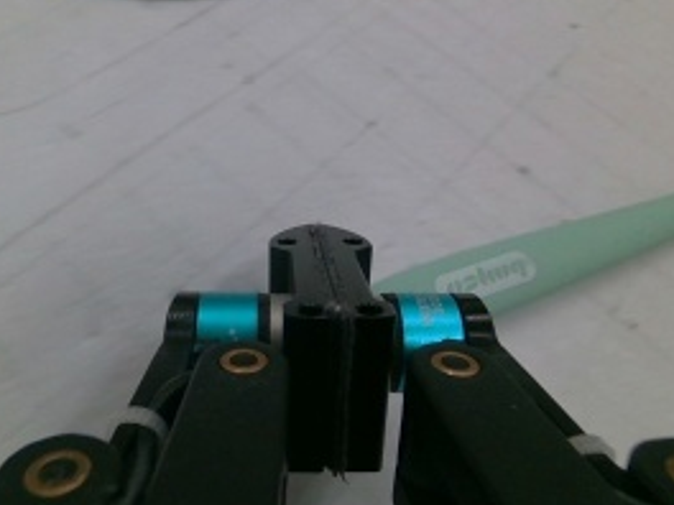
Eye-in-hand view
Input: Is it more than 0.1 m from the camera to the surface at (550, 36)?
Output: yes
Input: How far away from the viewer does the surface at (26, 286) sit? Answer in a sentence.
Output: The surface at (26, 286) lies at roughly 0.099 m from the camera.
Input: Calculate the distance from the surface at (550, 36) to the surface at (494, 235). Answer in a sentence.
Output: The surface at (550, 36) and the surface at (494, 235) are 0.082 m apart.
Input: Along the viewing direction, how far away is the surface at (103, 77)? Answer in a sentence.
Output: The distance between the camera and the surface at (103, 77) comes out to 0.127 m.
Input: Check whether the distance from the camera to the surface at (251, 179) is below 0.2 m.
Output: yes
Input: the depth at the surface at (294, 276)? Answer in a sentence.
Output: Along the camera's viewing axis, the surface at (294, 276) is 0.083 m out.
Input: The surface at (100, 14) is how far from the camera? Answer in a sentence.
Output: The distance between the camera and the surface at (100, 14) comes out to 0.137 m.
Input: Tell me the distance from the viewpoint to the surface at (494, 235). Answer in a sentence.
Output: Relative to the camera, the surface at (494, 235) sits at a depth of 0.135 m.
